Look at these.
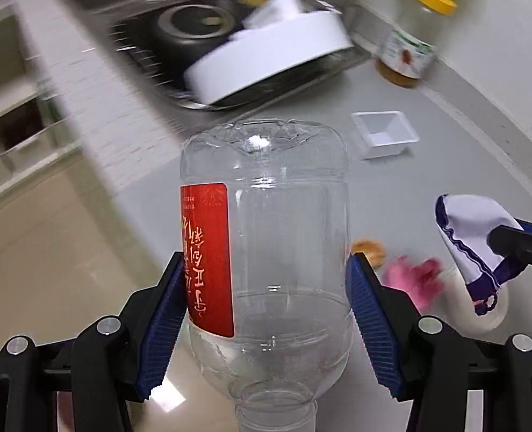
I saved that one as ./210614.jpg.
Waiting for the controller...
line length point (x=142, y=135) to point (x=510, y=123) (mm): 578
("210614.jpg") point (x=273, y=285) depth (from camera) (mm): 90
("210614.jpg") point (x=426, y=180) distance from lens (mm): 401
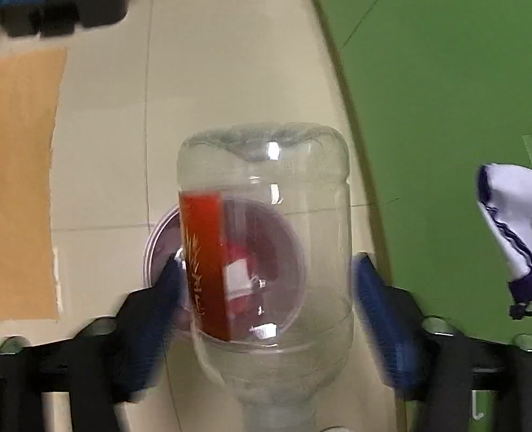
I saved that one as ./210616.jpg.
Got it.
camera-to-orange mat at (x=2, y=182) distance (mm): 516
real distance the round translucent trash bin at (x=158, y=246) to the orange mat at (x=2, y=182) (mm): 430
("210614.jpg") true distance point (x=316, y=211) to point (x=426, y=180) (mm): 368
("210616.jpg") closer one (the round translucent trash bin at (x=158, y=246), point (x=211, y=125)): round translucent trash bin at (x=158, y=246)
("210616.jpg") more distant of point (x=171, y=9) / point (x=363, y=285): point (x=171, y=9)
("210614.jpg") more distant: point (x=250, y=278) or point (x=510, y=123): point (x=510, y=123)
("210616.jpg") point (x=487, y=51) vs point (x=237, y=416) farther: point (x=237, y=416)
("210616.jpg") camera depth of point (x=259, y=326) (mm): 84
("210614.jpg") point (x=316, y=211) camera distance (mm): 93
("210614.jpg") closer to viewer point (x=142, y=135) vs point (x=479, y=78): point (x=142, y=135)
